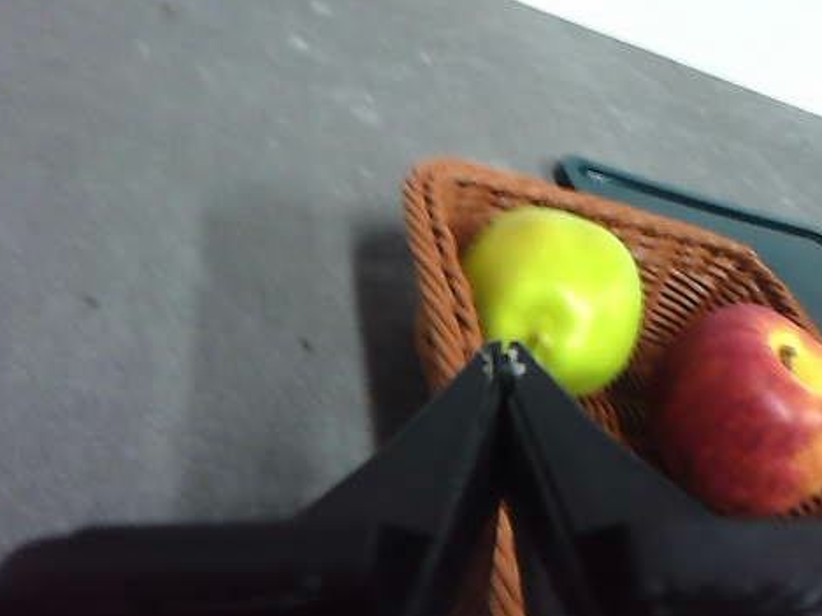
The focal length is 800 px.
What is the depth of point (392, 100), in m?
0.494
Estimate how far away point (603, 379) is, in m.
0.285
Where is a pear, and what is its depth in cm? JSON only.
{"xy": [557, 292], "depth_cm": 26.7}
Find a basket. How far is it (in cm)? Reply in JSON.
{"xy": [438, 250], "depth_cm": 27.7}
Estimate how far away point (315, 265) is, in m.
0.337
